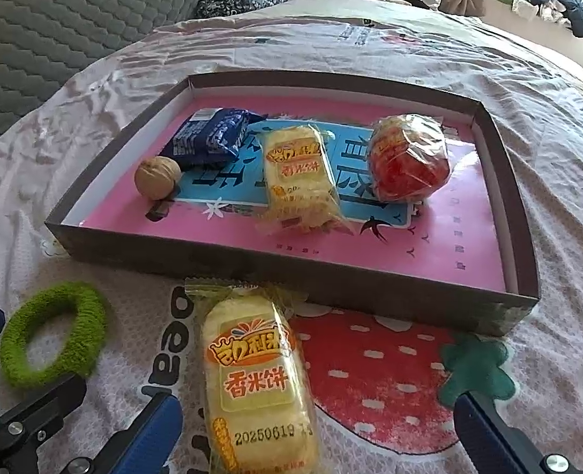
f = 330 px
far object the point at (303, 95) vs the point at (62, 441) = the point at (303, 95)
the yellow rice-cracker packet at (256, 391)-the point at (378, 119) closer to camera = the yellow rice-cracker packet at (256, 391)
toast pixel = no toast visible
